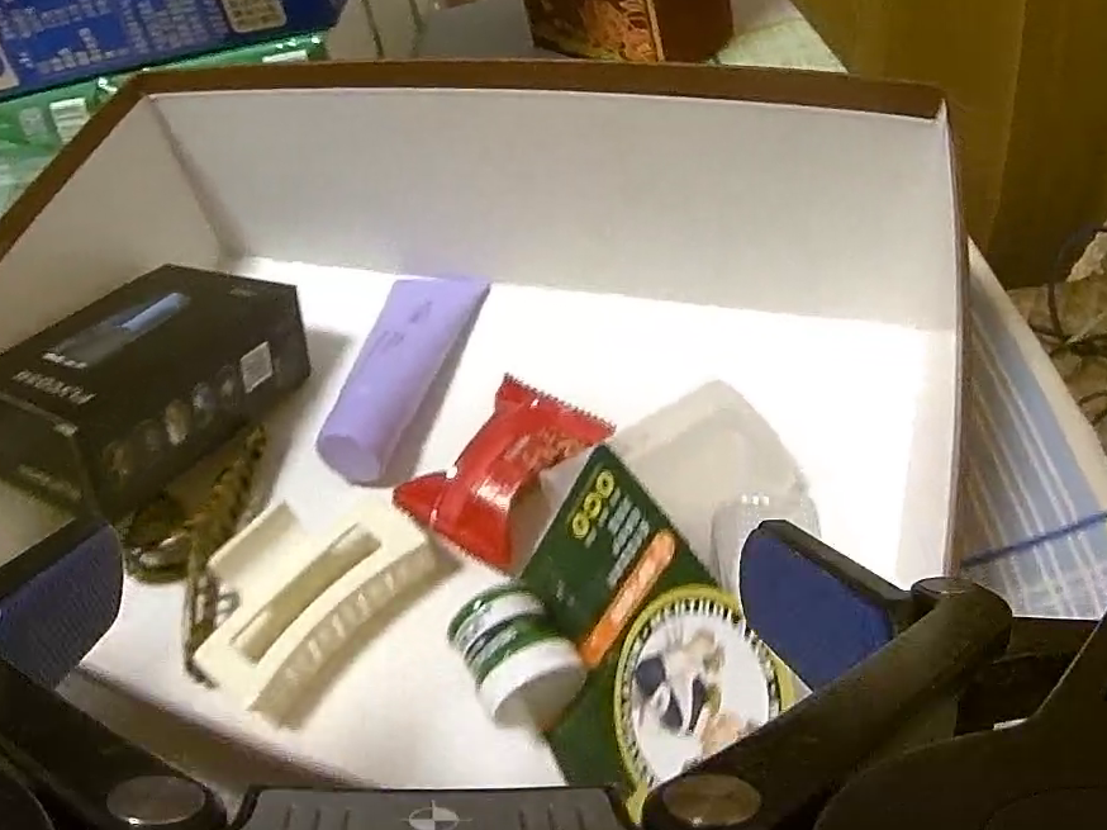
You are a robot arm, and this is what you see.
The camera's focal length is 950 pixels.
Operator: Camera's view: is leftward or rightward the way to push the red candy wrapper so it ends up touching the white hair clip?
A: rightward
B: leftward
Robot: B
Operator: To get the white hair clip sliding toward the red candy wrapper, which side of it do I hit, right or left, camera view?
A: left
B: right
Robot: A
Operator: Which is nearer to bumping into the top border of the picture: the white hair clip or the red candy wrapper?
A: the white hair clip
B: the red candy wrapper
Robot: B
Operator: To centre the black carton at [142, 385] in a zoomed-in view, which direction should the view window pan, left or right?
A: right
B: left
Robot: B
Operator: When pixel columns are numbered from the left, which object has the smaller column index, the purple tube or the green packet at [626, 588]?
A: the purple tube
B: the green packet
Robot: A
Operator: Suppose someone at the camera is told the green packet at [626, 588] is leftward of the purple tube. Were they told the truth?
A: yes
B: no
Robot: B
